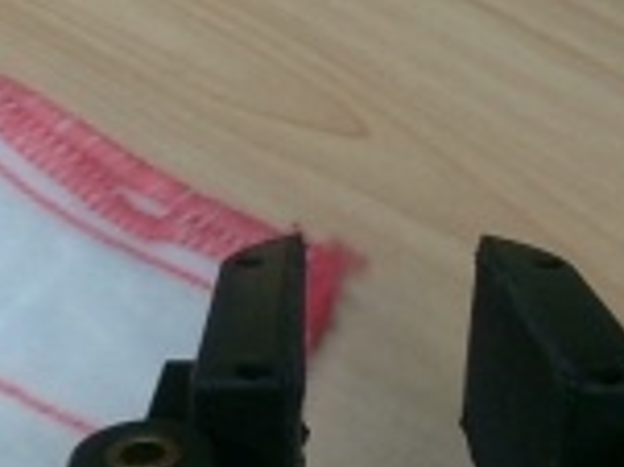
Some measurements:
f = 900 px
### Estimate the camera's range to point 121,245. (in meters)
0.163 meters

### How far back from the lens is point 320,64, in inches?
7.8 inches

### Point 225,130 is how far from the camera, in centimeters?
18.6 centimeters

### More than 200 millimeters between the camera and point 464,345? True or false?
false

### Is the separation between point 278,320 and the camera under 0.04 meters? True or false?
false

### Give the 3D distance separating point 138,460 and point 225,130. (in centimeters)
11.9 centimeters

